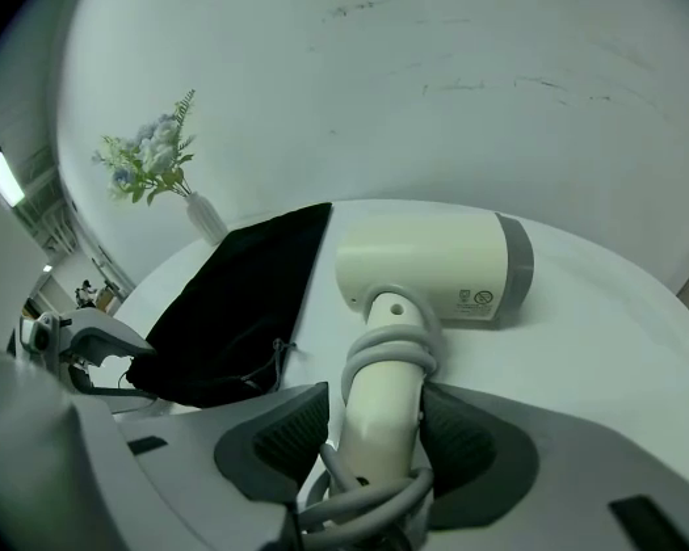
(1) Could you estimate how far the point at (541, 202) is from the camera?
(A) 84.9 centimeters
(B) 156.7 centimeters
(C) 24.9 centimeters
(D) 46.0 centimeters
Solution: (C) 24.9 centimeters
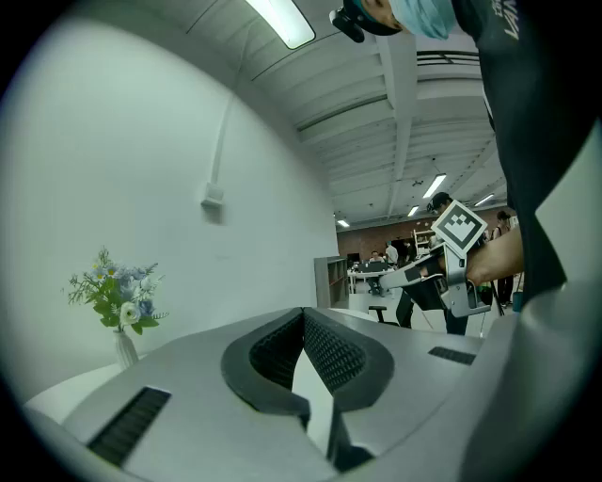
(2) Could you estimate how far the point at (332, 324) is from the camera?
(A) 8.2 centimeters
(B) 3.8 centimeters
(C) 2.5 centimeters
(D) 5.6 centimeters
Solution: (A) 8.2 centimeters
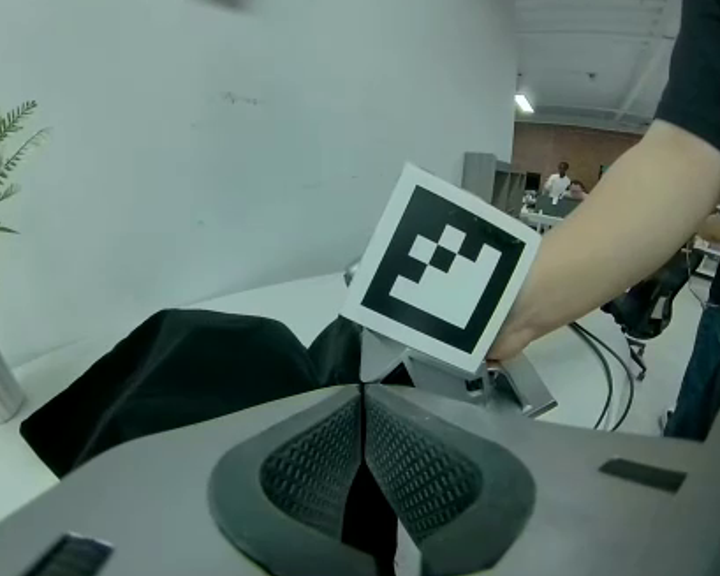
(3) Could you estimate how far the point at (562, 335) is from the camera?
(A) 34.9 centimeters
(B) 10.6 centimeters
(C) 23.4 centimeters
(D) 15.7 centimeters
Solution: (A) 34.9 centimeters
